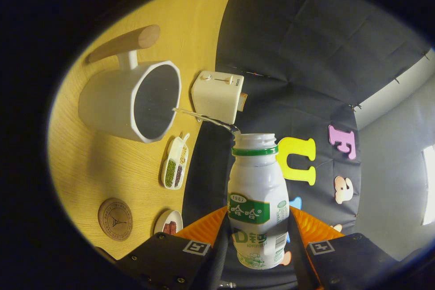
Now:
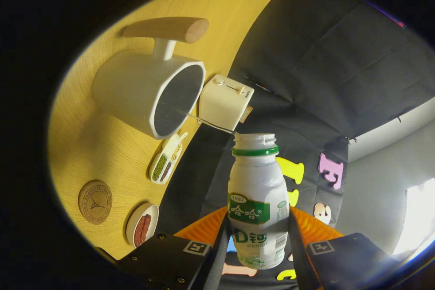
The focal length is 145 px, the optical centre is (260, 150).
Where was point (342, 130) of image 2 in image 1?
[344, 99]
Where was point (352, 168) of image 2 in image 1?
[364, 134]
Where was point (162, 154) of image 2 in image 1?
[170, 160]
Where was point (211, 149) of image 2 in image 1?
[219, 144]
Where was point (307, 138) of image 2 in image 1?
[311, 114]
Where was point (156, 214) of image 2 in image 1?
[180, 220]
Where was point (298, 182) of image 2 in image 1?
[312, 158]
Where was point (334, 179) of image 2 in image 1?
[347, 149]
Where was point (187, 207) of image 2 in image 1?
[210, 204]
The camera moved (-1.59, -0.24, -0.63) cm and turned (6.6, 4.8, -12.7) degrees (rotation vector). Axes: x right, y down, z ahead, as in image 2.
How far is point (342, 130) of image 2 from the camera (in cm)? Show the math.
Match in image 1: (344, 99)
Lens distortion: too large to triangulate
Estimated depth ≈ 97.8 cm
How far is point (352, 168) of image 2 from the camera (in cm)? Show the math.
Match in image 1: (364, 134)
Lens distortion: too large to triangulate
Estimated depth ≈ 164.1 cm
